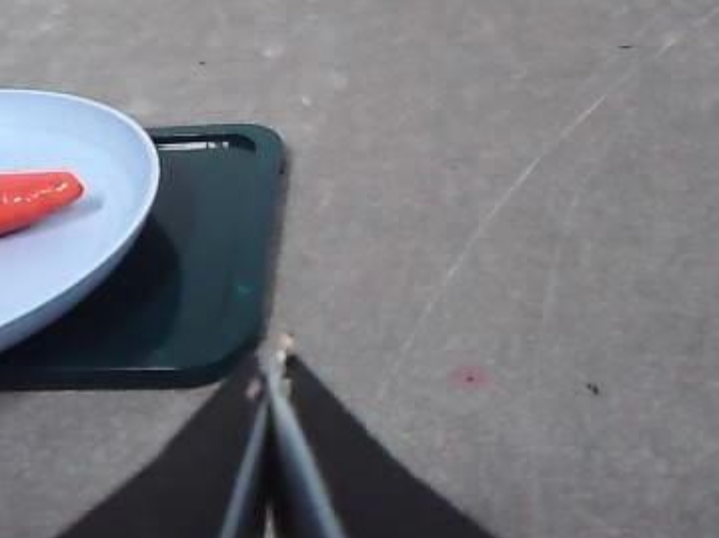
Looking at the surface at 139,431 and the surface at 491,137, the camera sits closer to the surface at 139,431.
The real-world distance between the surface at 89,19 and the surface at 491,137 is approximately 11.2 inches.
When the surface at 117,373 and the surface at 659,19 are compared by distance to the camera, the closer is the surface at 117,373.
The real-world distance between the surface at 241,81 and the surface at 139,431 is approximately 9.5 inches.
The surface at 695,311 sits 12.6 inches from the camera.
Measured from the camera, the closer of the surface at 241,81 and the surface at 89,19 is the surface at 241,81.
